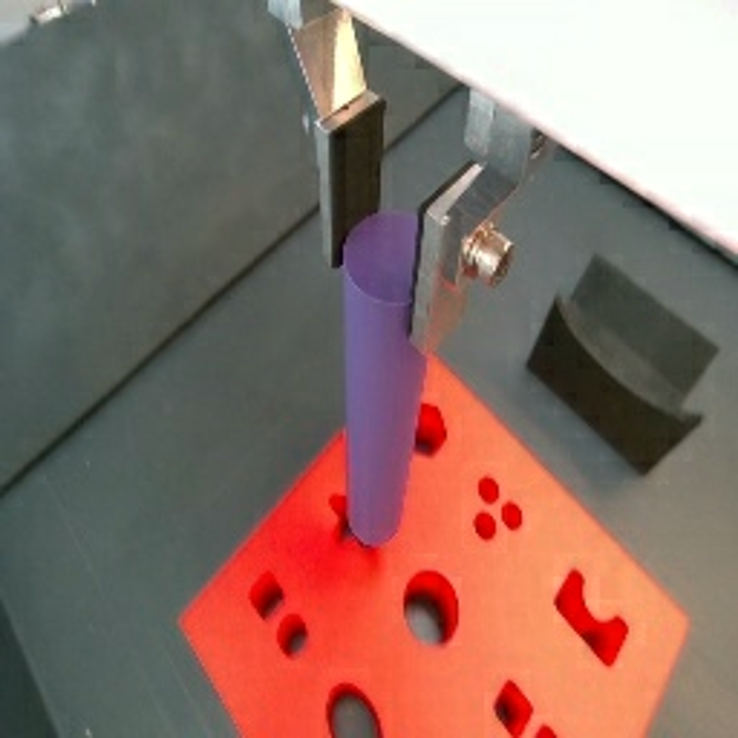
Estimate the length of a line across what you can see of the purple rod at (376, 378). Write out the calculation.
Physical span ≈ 3.0 cm
Opposite edges: (346, 379), (421, 378)
Apparent span = sqrt((421 - 346)^2 + (379 - 378)^2) = 75 px
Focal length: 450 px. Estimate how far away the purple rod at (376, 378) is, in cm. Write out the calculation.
Depth = focal length * physical span / apparent span = 450 * 3.0 / 75 = 18.0 cm
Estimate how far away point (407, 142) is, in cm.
53.8
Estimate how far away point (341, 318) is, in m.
0.43
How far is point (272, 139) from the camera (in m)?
0.45
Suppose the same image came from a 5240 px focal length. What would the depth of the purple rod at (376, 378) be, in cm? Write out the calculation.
Depth = focal length * physical span / apparent span = 5240 * 3.0 / 75 = 209.6 cm
